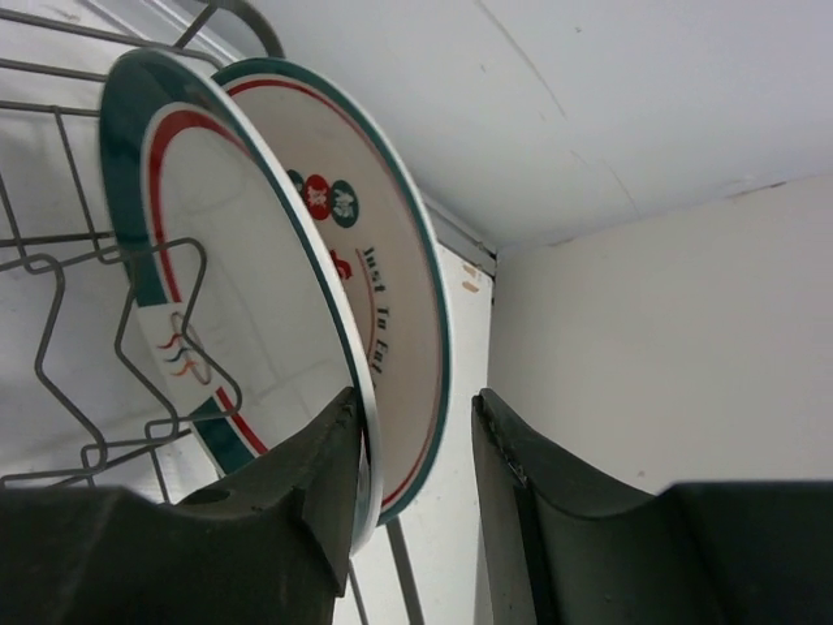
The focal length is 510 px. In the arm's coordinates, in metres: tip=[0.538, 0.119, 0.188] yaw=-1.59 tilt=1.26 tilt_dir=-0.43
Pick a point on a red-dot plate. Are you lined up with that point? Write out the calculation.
Red-dot plate: at (378, 287)
Where the gripper would land if lowered vertically: (135, 414)
Error right in the image ≈ 0.009 m
Error up in the image ≈ 0.039 m
Image right, in the arm's axes = (cos(yaw), sin(yaw)) = (cos(-1.59), sin(-1.59)) = (-0.019, -1.000)
Image up, in the arm's axes = (-sin(yaw), cos(yaw)) = (1.000, -0.019)
Move = error right · image right + error up · image up = 0.009 · (-0.019, -1.000) + 0.039 · (1.000, -0.019) = (0.039, -0.010) m
New position = tip + move = (0.538, 0.119) + (0.039, -0.010) = (0.577, 0.109) m
Distance to move = √(0.039² + (-0.010)²) = 0.040 m
Lined up (within 0.02 m)? 0.040 ≥ 0.02, so no
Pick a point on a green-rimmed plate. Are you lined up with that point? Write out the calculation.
Green-rimmed plate: at (221, 287)
Where the gripper would land if lowered vertically: (135, 414)
Error right in the image ≈ -0.013 m (as if seen from straight overhead; perspective puts the point's pixel right of the landing spot)
Error up in the image ≈ 0.046 m
Image right, in the arm's axes = (cos(yaw), sin(yaw)) = (cos(-1.59), sin(-1.59)) = (-0.019, -1.000)
Image up, in the arm's axes = (-sin(yaw), cos(yaw)) = (1.000, -0.019)
Move = error right · image right + error up · image up = -0.013 · (-0.019, -1.000) + 0.046 · (1.000, -0.019) = (0.046, 0.012) m
New position = tip + move = (0.538, 0.119) + (0.046, 0.012) = (0.584, 0.131) m
Distance to move = √(0.046² + 0.012²) = 0.048 m
Lined up (within 0.02 m)? 0.048 ≥ 0.02, so no
